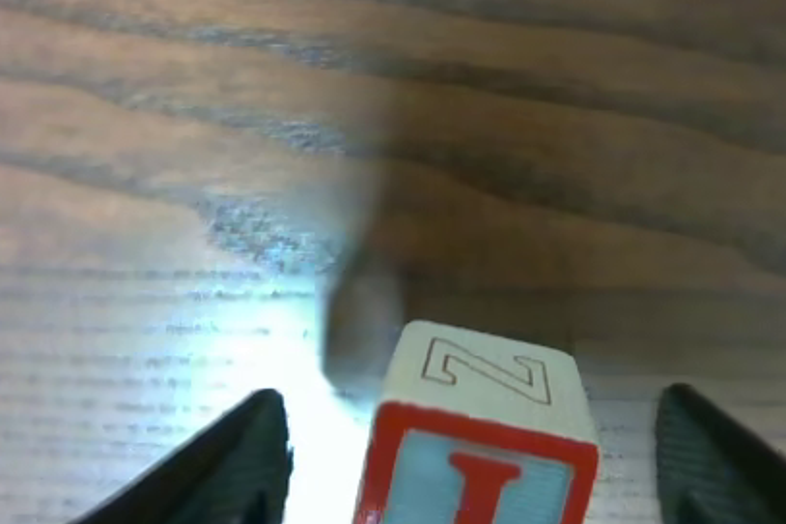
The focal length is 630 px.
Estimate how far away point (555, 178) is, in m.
0.105
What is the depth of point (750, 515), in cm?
6.5
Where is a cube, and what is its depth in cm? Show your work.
Location: (479, 468)
Opposite edges: (372, 435), (593, 479)
Size in the image = √((593 - 372)² + (479 - 435)²) = 225 px
Real size ≈ 2.9 cm
Distance from the camera = focal length × real size / size in the image = 630 × 2.9 / 225 = 8.1 cm
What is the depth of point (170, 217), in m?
0.109
